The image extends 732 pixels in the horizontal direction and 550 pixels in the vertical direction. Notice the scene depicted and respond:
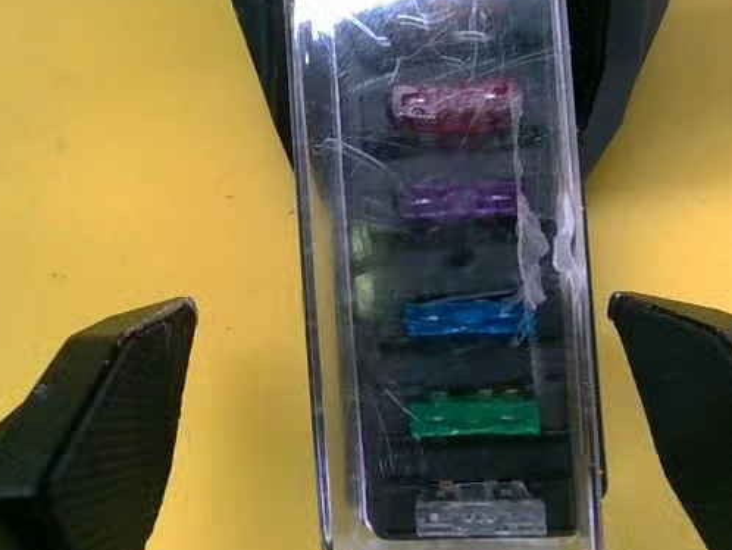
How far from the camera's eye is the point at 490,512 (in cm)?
9.7

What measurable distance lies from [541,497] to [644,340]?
3.0cm

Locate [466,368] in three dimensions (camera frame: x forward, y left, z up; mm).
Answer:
(98, -17, -16)

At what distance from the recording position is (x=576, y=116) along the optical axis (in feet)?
0.351

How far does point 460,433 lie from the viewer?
9.8 cm

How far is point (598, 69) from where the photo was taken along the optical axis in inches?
4.00

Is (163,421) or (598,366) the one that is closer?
(163,421)

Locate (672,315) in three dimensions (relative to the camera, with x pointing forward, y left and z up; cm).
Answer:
(8.4, -4.4, -0.6)

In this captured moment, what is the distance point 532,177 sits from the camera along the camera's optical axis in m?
0.096

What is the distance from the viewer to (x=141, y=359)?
2.97 inches

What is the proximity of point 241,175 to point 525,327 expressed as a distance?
68mm

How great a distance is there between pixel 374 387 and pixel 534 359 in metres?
0.027

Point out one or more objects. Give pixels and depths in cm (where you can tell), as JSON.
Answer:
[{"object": "clear cover", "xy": [324, 206]}, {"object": "small fuses", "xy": [454, 102], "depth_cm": 9.6}]

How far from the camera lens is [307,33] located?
9.8cm

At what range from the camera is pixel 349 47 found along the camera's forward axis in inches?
3.88

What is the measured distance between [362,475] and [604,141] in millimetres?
73
